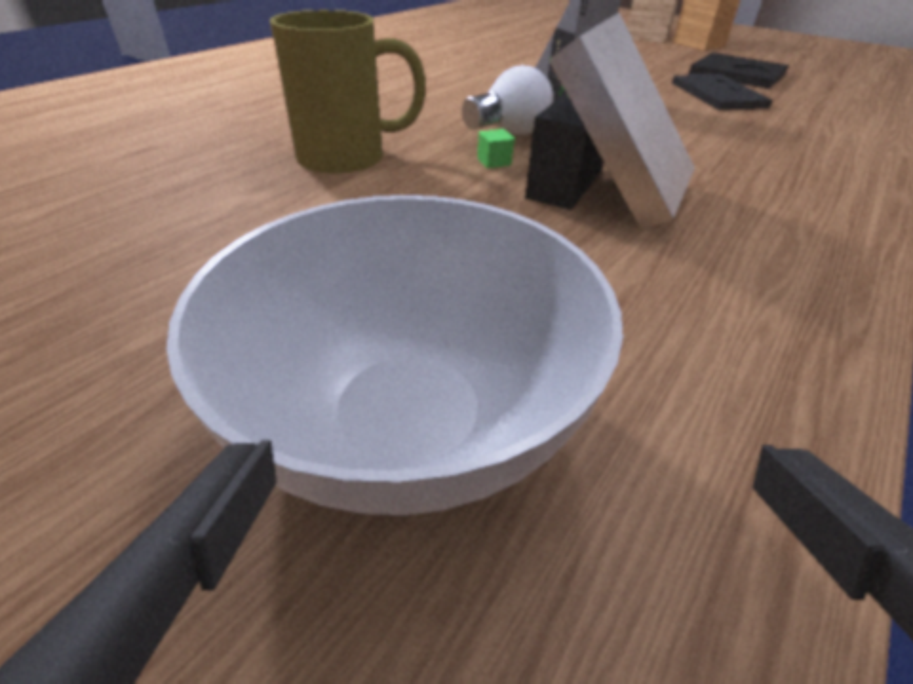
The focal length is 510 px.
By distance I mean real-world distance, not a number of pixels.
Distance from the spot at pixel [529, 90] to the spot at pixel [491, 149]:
7 cm
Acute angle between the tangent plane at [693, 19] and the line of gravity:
0 deg
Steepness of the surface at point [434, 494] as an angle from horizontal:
79 deg
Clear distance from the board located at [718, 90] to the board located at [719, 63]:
1 cm
